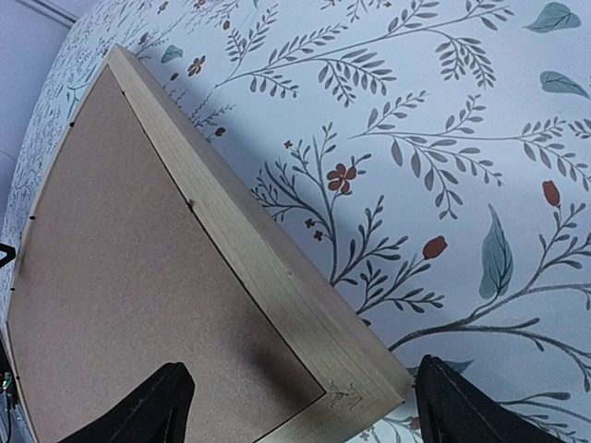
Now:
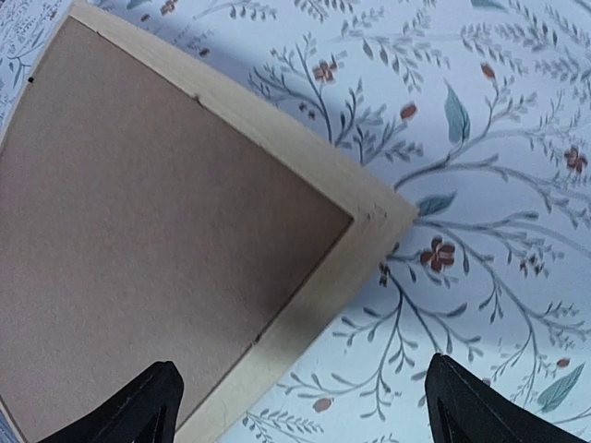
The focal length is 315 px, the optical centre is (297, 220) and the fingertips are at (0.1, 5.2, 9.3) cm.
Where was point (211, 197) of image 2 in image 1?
[191, 320]
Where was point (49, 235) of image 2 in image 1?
[70, 290]
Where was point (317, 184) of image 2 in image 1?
[292, 344]
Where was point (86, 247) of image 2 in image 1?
[95, 316]
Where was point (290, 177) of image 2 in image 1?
[266, 327]
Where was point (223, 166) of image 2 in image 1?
[204, 292]
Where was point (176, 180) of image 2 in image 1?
[165, 289]
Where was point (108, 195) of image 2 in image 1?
[113, 276]
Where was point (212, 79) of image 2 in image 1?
[207, 185]
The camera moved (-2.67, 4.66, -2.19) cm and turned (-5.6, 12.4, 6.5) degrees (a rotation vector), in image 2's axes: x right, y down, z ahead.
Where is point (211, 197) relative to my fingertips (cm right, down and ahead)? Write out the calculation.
Match in image 1: (191, 320)
Lens distortion: small
Corrected for the turn = (191, 320) rotated by (5.6, -12.4, -6.5) degrees = (124, 311)
Disparity in y = 311 - 197 = 114 px
Pixels from centre = 311 - 220 = 91 px
Depth = (focal length * move down - pixels from centre * move ahead) / disparity = (315 * 4.66 - 91 * (-2.19)) / 114 = (1467.9 - (-199.29)) / 114 = 1667.19 / 114 = 14.6 cm
Right of the camera = (x - centre x) * depth / focal length = (211 - 297) * 14.6 / 315 = -4.0 cm
Down from the camera = (y - centre y) * depth / focal length = (197 - 220) * 14.6 / 315 = -1.1 cm
Offset = (right, down, depth) - fingertips = (-4.0, -1.1, 14.6) - (0.1, 5.2, 9.3) = (-4.1, -6.3, 5.3) cm
Would closing now pinch that exact spot? no
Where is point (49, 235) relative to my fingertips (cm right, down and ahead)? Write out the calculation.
Match in image 1: (70, 290)
Lens distortion: noticeable, but triangulation still works here
Corrected for the turn = (70, 290) rotated by (5.6, -12.4, -6.5) degrees = (-37, 303)
Disparity in x = -37 - 49 = -86 px
Pixels from centre = -37 - 297 = -334 px
Depth = (focal length * move right - pixels from centre * move ahead) / disparity = (315 * (-2.67) - (-334) * (-2.19)) / (-86) = (-841.05 - 731.46) / (-86) = -1572.51 / (-86) = 18.3 cm
Right of the camera ≈ -18.3 cm
Down from the camera ≈ 1.2 cm
Offset = (right, down, depth) - fingertips = (-18.3, 1.2, 18.3) - (0.1, 5.2, 9.3) = (-18.4, -4.0, 9.0) cm
Would closing now pinch that exact spot? no
